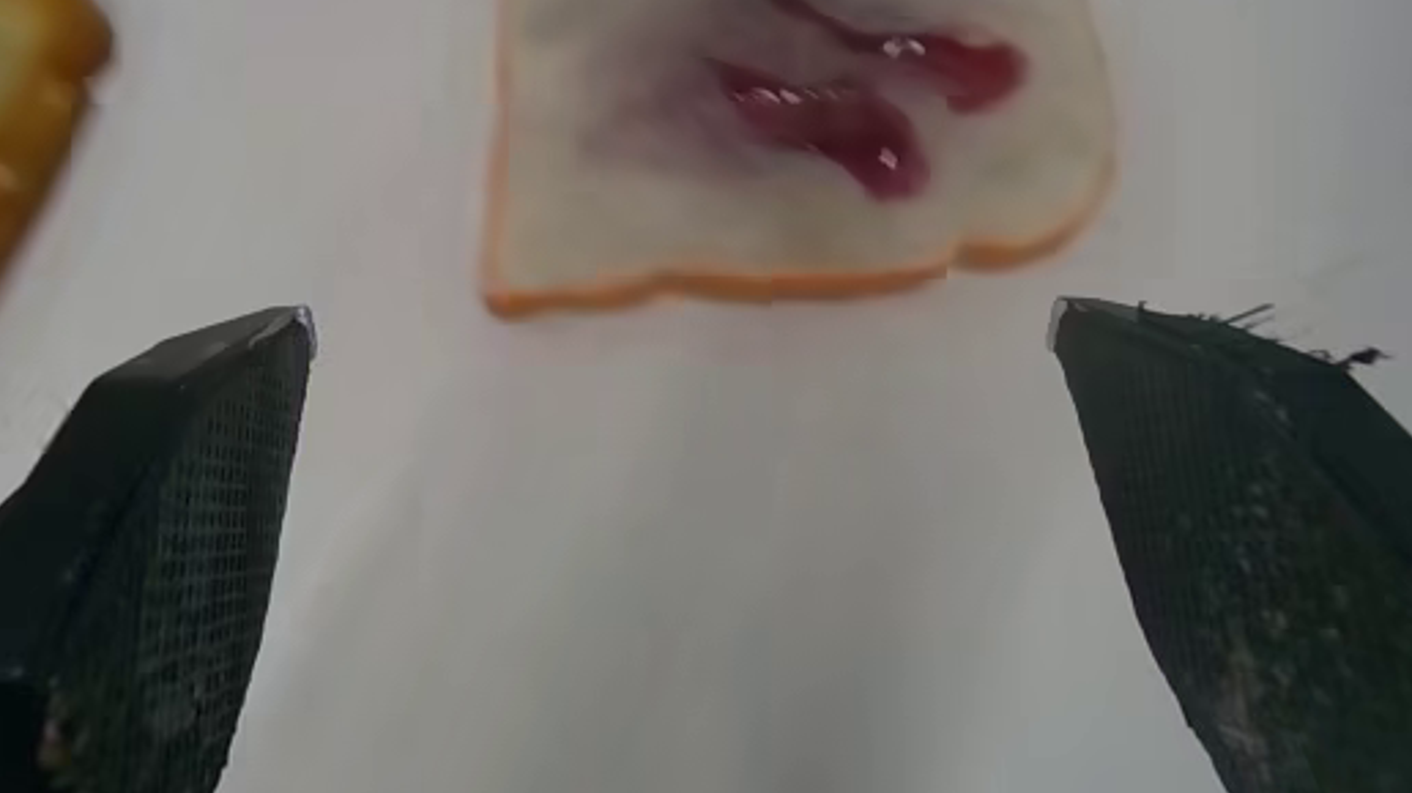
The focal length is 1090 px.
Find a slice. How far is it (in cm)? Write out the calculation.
Pixel: (647, 179)
Edge pixels: (502, 116), (1106, 81)
Span in pixels = sqrt((1106 - 502)**2 + (116 - 81)**2) = 605 px
Actual span ~ 12.6 cm
Depth = focal length * actual span / span in pixels = 1090 * 12.6 / 605 = 22.7 cm
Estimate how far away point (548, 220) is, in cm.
22.1
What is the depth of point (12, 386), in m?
0.23
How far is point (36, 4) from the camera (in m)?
0.26
